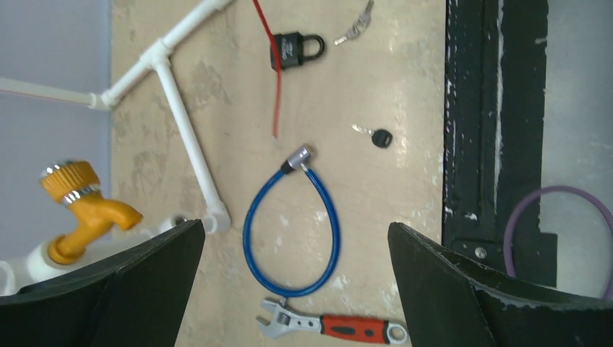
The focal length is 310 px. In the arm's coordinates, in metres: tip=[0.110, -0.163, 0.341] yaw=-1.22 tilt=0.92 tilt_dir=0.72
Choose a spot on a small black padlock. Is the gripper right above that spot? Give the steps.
Small black padlock: at (290, 41)
Going straight down, the gripper lands at: (401, 193)
Offset right in the picture ≈ -0.169 m
Offset up in the picture ≈ 0.236 m
Picture right, in the arm's axes = (cos(yaw), sin(yaw)) = (cos(-1.22), sin(-1.22)) = (0.344, -0.939)
Picture up, in the arm's axes = (-sin(yaw), cos(yaw)) = (0.939, 0.344)
Move = offset right × picture right + offset up × picture up = -0.169 × (0.344, -0.939) + 0.236 × (0.939, 0.344) = (0.163, 0.240) m
Goal = tip + move = (0.110, -0.163) + (0.163, 0.240) = (0.273, 0.077) m
Distance to move = √(0.163² + 0.240²) = 0.290 m
Lined up (within 0.02 m)? 0.290 ≥ 0.02, so no
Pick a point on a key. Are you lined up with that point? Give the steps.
Key: at (379, 135)
Going straight down, the gripper lands at: (401, 193)
Offset right in the picture ≈ -0.031 m
Offset up in the picture ≈ 0.084 m
Picture right, in the arm's axes = (cos(yaw), sin(yaw)) = (cos(-1.22), sin(-1.22)) = (0.344, -0.939)
Picture up, in the arm's axes = (-sin(yaw), cos(yaw)) = (0.939, 0.344)
Move = offset right × picture right + offset up × picture up = -0.031 × (0.344, -0.939) + 0.084 × (0.939, 0.344) = (0.068, 0.058) m
Goal = tip + move = (0.110, -0.163) + (0.068, 0.058) = (0.178, -0.105) m
Distance to move = √(0.068² + 0.058²) = 0.089 m
Lined up (within 0.02 m)? 0.089 ≥ 0.02, so no
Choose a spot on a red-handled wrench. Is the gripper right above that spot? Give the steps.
Red-handled wrench: at (361, 329)
Going straight down, the gripper lands at: (401, 193)
Offset right in the picture ≈ -0.054 m
Offset up in the picture ≈ -0.205 m
Picture right, in the arm's axes = (cos(yaw), sin(yaw)) = (cos(-1.22), sin(-1.22)) = (0.344, -0.939)
Picture up, in the arm's axes = (-sin(yaw), cos(yaw)) = (0.939, 0.344)
Move = offset right × picture right + offset up × picture up = -0.054 × (0.344, -0.939) + (-0.205) × (0.939, 0.344) = (-0.211, -0.020) m
Goal = tip + move = (0.110, -0.163) + (-0.211, -0.020) = (-0.101, -0.183) m
Distance to move = √((-0.211)² + (-0.020)²) = 0.212 m
Lined up (within 0.02 m)? 0.212 ≥ 0.02, so no
